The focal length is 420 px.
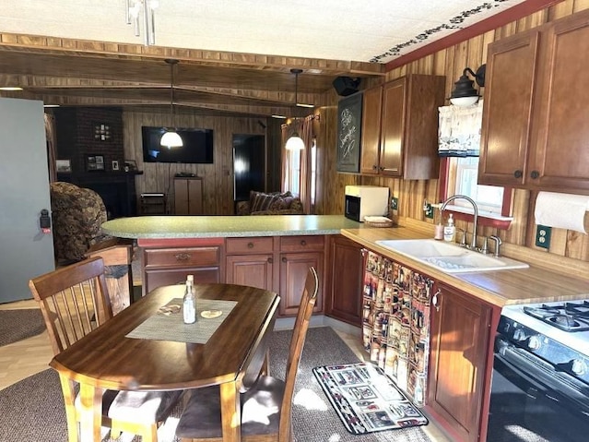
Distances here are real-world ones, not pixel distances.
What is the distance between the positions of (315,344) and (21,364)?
220cm

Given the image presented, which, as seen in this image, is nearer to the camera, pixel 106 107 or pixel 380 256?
pixel 380 256

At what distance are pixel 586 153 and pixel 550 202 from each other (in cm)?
39

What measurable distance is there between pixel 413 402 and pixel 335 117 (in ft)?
11.8

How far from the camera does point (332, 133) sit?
5.31 metres

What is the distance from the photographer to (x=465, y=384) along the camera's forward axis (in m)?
2.03

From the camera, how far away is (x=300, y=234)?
3.51 meters

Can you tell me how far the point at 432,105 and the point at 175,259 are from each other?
7.57 feet

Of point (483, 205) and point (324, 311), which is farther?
point (324, 311)

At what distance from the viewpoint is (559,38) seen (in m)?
1.81

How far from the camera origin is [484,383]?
6.20 feet

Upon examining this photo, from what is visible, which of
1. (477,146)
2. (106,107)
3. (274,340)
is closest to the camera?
(477,146)

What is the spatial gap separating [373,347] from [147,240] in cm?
189

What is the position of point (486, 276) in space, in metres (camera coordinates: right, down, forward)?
(0.97, 0.28, 2.11)

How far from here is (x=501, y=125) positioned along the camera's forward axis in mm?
2159

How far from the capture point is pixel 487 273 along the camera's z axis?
2169 mm

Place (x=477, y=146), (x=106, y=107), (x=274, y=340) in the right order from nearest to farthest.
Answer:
(x=477, y=146) < (x=274, y=340) < (x=106, y=107)

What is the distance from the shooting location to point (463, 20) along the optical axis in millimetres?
2710

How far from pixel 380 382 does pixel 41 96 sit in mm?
6530

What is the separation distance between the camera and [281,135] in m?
8.69

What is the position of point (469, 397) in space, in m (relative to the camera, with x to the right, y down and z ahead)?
(0.84, 0.85, 2.00)

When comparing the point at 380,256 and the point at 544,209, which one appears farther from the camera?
the point at 380,256

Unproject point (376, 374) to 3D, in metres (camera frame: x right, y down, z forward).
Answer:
(0.58, 1.08, 2.95)
